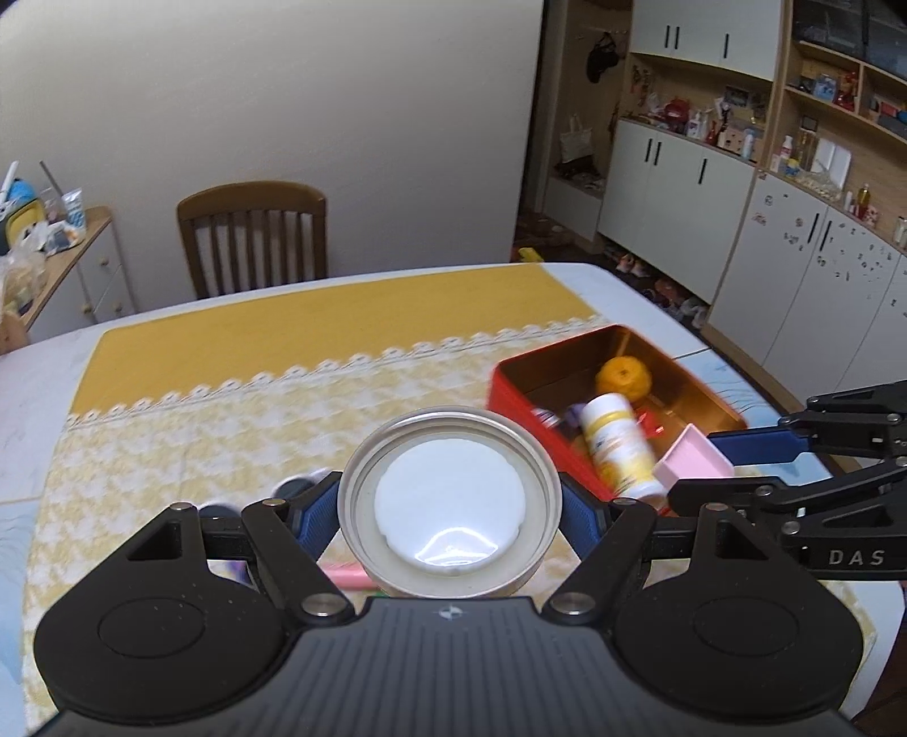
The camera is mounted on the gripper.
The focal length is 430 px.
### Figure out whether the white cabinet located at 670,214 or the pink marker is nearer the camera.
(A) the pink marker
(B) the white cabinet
(A) the pink marker

